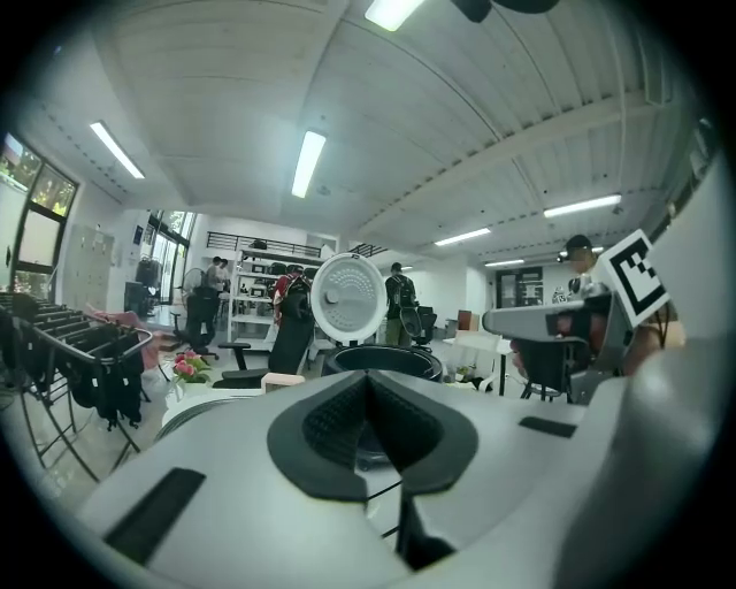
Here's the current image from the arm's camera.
the point at x=257, y=257 behind the point at x=286, y=312 (depth) (m) = 1.74
the point at x=482, y=275 behind the point at x=352, y=321 (depth) (m) = 4.70
the point at x=467, y=212 behind the cooker near x=378, y=359 (depth) (m) = 2.42
